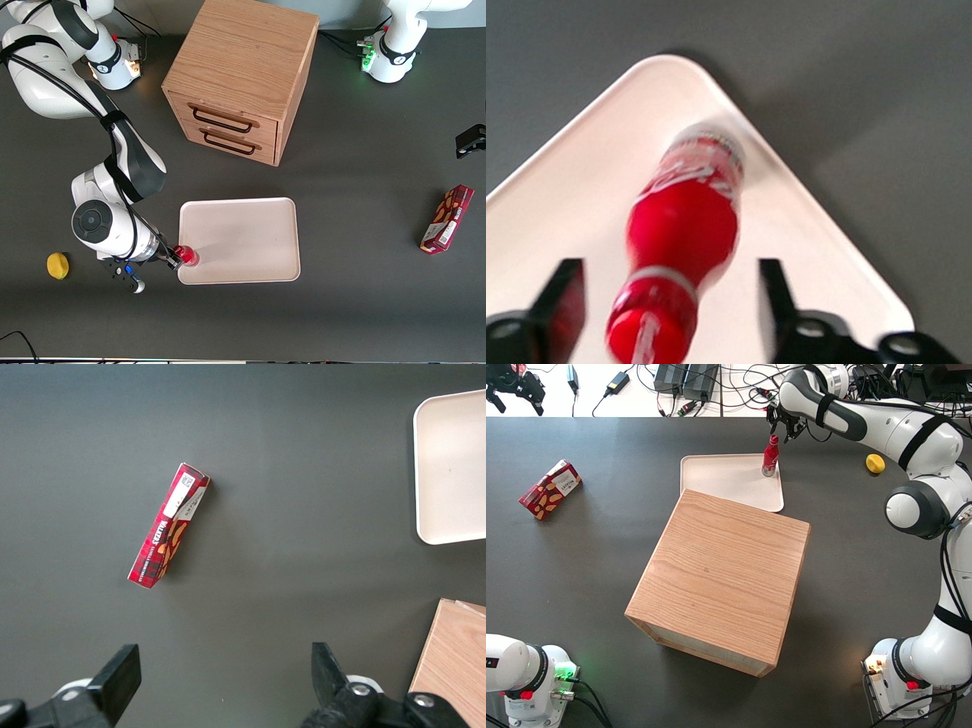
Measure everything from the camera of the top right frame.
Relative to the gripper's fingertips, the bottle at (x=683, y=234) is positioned 0.01 metres right, 0.00 metres up and 0.03 metres forward.
